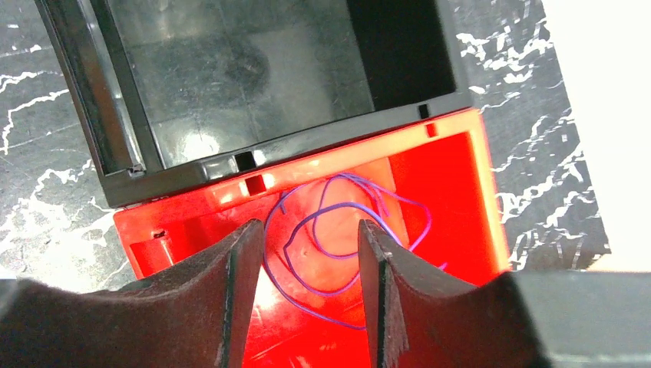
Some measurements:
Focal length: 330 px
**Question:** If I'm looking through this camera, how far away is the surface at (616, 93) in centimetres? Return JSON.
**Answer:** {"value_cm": 32.1}

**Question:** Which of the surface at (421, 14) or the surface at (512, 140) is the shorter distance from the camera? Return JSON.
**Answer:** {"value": "surface at (421, 14)"}

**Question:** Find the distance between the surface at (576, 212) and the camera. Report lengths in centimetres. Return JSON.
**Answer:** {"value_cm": 33.6}

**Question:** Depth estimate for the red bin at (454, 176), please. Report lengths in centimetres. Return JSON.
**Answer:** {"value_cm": 19.3}

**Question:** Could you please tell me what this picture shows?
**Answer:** It shows two dark gripper fingers above a red bin holding a loose purple cord-like strand, with a black bin beside it on a marbled surface.

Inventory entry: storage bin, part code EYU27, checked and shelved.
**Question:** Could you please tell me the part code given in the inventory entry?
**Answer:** The part code is EYU27.

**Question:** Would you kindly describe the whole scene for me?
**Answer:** A red bin and a black bin sit next to each other on a dark surface with white marble-like veins. The red bin has a thin, looping purple strand inside, while the visible part of the black bin looks empty. Two dark gripper fingers reach in from the bottom of the view, and a plain white area fills the upper right corner.

